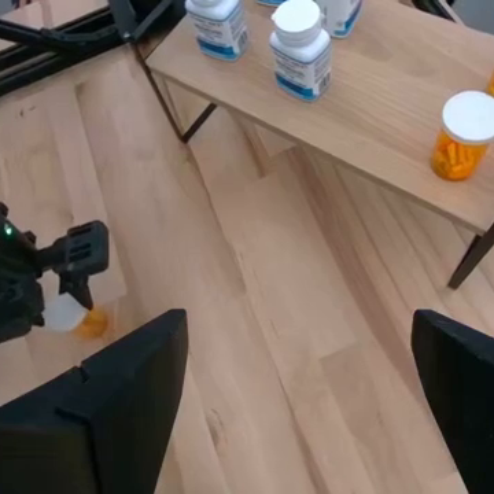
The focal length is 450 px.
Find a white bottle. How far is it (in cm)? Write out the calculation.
Location: (298, 39)
Opposite edges: (273, 50), (330, 50)
Size in the image = 330 − 273 = 57 px
Actual size ≈ 5.0 cm
Distance from the camera = focal length × actual size ÷ size in the image = 450 × 5.0 ÷ 57 = 39.5 cm
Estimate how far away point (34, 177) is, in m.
0.643
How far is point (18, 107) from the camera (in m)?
0.701
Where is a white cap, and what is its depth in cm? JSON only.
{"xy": [475, 117], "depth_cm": 33.1}
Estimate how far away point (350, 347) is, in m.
0.491
